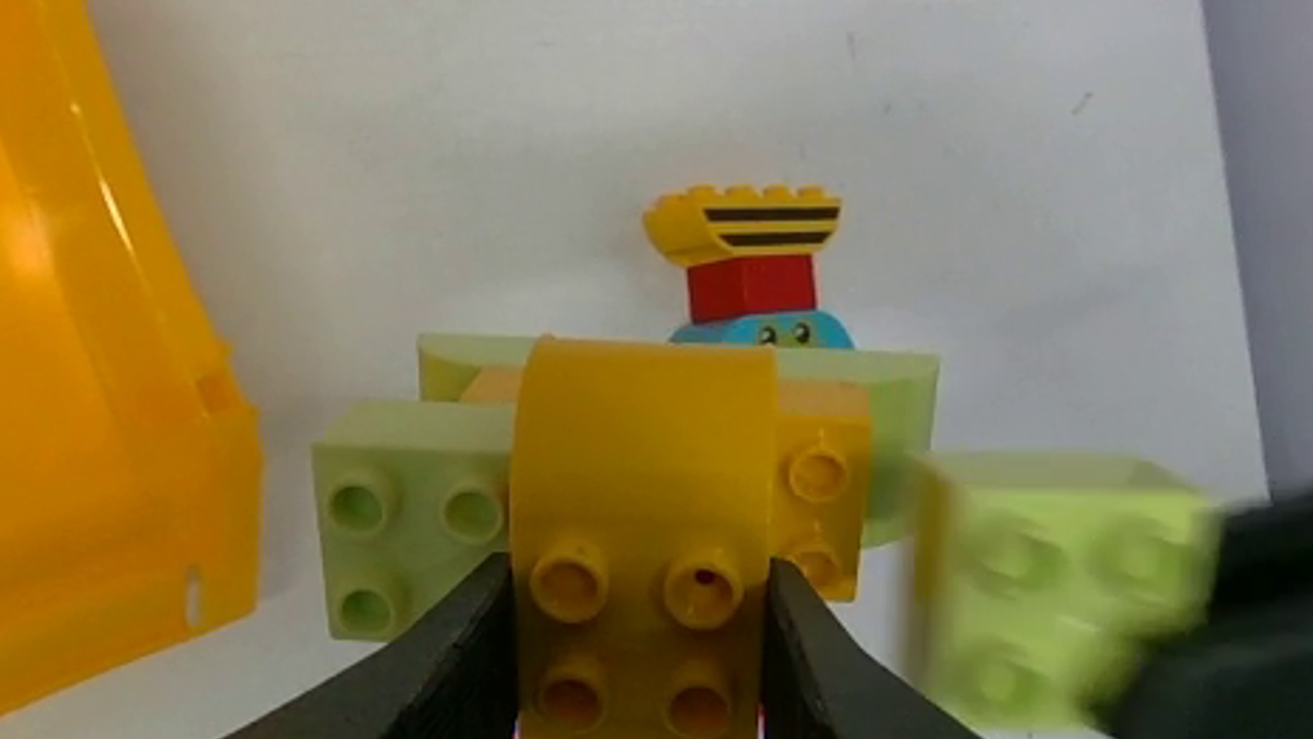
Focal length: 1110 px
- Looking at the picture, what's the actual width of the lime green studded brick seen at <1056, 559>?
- 3.5 cm
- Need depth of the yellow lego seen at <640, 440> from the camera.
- 13.1 cm
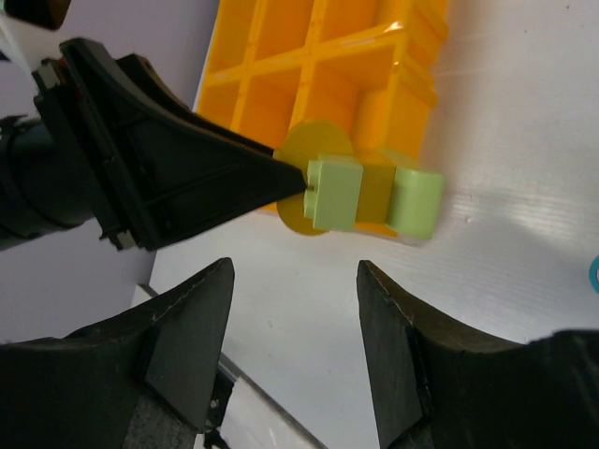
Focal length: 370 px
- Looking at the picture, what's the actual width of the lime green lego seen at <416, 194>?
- 2.3 cm
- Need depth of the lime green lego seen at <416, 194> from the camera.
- 17.0 cm
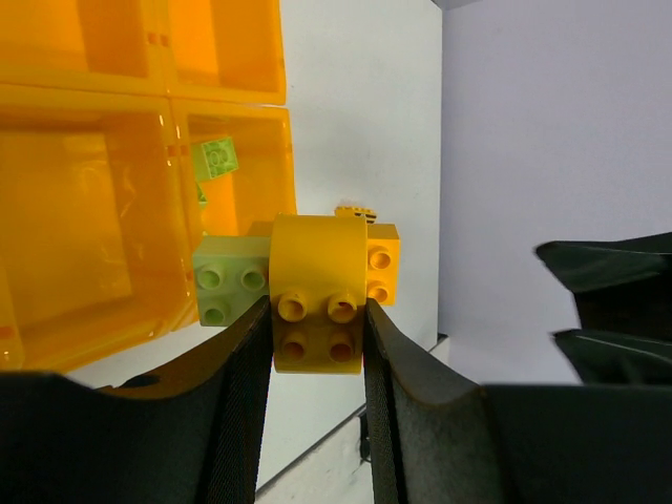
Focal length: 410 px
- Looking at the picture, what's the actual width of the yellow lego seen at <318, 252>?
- 3.1 cm
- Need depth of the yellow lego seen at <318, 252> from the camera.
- 13.1 cm
